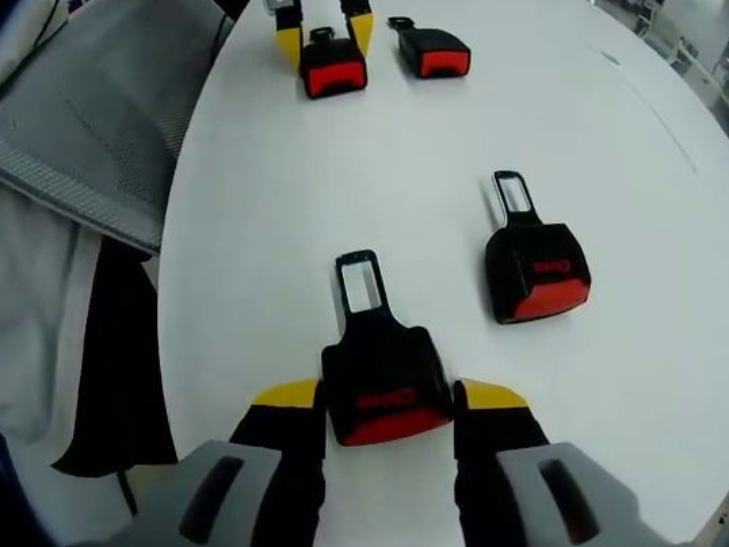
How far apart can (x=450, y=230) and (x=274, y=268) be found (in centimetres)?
10.2

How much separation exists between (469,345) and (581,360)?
7.6 centimetres

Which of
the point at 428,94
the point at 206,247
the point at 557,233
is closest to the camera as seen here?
the point at 557,233

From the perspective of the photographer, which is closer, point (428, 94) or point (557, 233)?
point (557, 233)

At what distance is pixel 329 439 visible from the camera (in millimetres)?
121

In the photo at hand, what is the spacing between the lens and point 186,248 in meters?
0.160

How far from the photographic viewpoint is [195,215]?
169 mm

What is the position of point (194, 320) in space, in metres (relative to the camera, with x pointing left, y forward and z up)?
(0.098, 0.143, -0.028)

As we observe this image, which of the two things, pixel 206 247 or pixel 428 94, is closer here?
pixel 206 247

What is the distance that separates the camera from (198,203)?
0.173 m

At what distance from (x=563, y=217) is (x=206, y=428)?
0.256m

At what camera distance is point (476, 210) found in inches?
6.42

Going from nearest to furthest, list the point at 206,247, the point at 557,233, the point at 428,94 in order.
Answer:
the point at 557,233, the point at 206,247, the point at 428,94

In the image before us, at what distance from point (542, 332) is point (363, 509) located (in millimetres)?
133

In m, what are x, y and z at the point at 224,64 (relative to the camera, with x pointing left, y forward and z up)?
(0.176, 0.251, 0.254)

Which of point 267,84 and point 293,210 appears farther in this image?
point 267,84

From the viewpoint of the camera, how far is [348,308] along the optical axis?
0.454ft

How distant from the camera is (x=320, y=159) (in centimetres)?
18.1

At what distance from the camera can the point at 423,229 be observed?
0.523 ft

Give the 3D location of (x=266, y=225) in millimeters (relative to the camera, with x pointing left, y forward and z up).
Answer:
(59, 163, 28)

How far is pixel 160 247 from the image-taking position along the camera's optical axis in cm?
17.3

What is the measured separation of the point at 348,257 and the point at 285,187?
68mm

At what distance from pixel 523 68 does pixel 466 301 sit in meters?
0.307
